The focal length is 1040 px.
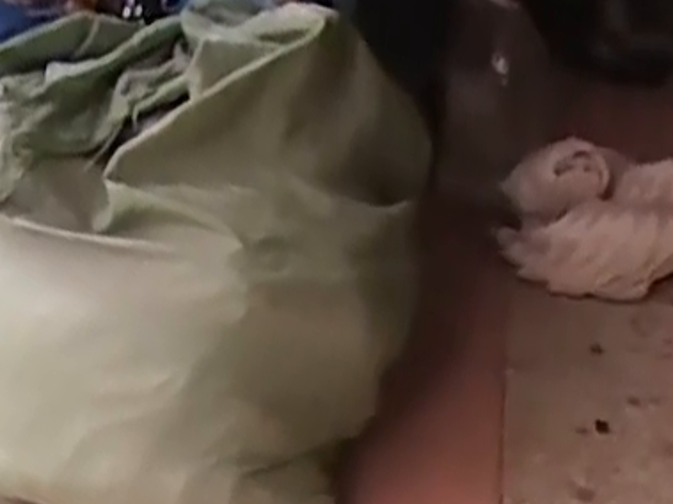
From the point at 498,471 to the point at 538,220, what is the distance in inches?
20.76

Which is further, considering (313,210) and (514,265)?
(514,265)

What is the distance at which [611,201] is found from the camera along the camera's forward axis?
184.8 cm

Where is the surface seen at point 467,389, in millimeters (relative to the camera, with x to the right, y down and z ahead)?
(199, 209, 1559)

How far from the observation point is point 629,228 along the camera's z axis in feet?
5.776

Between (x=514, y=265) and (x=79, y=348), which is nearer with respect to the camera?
(x=79, y=348)

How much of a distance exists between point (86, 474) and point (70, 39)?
1.826ft

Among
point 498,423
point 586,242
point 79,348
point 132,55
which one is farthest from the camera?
point 586,242

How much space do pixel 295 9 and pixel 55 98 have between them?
0.983 ft

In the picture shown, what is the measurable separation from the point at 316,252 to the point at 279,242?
4.3 centimetres

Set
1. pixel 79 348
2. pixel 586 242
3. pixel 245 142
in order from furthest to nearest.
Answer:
pixel 586 242, pixel 245 142, pixel 79 348

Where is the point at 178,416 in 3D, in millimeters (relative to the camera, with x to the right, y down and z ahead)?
(-161, 169, 1093)

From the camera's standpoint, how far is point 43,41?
1349mm

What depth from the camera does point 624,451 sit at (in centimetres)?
135.4

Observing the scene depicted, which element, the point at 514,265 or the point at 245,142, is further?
the point at 514,265

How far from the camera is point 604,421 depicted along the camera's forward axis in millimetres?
1462

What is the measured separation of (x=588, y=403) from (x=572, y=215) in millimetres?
448

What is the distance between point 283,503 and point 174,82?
0.507 metres

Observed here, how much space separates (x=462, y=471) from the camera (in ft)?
4.915

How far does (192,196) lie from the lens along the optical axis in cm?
117.2

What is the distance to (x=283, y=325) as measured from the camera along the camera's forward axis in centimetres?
118.2

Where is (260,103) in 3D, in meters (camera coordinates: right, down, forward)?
(-0.087, -0.171, 1.216)

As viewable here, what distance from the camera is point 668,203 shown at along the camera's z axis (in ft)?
5.753
